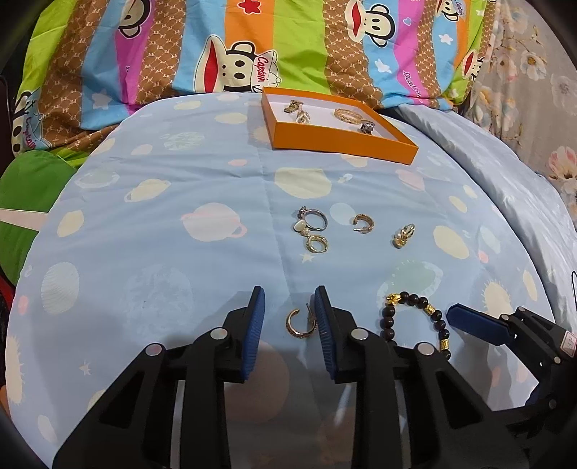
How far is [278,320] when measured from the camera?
0.118 meters

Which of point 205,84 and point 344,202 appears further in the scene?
point 205,84

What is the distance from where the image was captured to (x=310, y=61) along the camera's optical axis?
453 millimetres

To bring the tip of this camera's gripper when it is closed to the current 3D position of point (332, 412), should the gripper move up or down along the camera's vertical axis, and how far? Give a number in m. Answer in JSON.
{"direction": "down", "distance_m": 0.057}

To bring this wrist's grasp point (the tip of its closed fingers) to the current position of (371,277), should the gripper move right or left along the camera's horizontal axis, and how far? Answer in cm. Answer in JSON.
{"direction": "right", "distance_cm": 5.8}

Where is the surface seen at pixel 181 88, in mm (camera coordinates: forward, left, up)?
(394, 252, 343)

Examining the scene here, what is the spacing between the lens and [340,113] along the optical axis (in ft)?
1.237

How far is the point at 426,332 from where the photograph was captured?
12.0cm

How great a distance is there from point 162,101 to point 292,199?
38.5 centimetres

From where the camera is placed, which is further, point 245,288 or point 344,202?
point 344,202

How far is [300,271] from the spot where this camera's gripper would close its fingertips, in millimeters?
18

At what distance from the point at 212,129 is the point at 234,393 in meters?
0.285

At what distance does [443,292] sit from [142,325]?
21.2 centimetres

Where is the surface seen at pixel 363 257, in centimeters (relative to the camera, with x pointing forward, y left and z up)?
(15.6, -5.5, -1.7)

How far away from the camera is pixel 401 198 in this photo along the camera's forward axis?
0.704 ft

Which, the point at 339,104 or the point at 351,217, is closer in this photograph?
the point at 351,217

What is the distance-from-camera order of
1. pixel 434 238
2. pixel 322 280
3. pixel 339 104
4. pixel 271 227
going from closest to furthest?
pixel 322 280 → pixel 271 227 → pixel 434 238 → pixel 339 104

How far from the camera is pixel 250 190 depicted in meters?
0.186

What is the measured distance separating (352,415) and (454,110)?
1233mm

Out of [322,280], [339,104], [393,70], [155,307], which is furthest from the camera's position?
[393,70]

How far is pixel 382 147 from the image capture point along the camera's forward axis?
0.831 ft

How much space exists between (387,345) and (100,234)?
0.201m

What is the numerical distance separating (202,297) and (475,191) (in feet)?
1.430

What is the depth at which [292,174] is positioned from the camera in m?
0.210

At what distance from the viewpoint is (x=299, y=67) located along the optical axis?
1.524 feet

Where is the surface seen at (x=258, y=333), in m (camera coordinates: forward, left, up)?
(0.095, 0.014, -0.046)

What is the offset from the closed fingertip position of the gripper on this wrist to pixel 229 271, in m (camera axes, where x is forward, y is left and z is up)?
(0.003, 0.037, 0.012)
